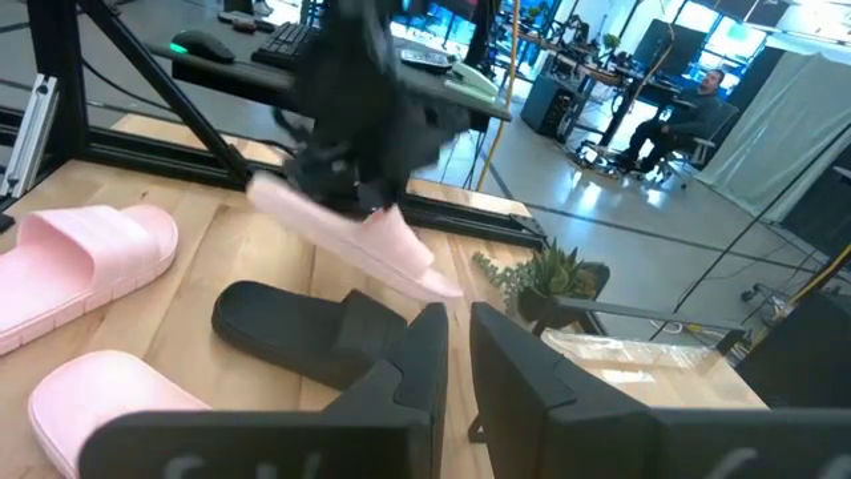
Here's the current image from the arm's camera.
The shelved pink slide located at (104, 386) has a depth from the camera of 0.321 meters.
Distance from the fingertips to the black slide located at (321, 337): 0.342 meters.
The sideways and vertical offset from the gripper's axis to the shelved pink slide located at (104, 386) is 0.253 meters left and 0.161 meters down.
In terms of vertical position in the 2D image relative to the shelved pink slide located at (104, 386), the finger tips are further up.
